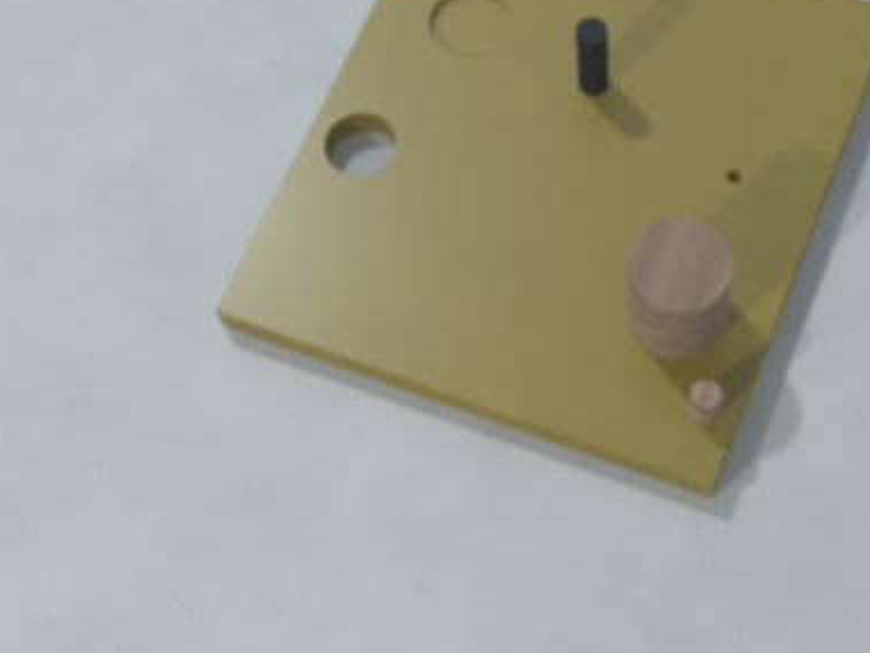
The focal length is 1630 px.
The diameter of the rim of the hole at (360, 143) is 0.026 m.
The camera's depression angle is 64 deg.
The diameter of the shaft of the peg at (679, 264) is 0.034 m.
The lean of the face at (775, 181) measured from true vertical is 90 deg.
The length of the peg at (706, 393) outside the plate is 0.014 m.
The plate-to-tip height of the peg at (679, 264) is 0.036 m.
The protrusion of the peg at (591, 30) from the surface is 0.032 m.
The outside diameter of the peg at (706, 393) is 0.010 m.
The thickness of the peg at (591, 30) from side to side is 0.011 m.
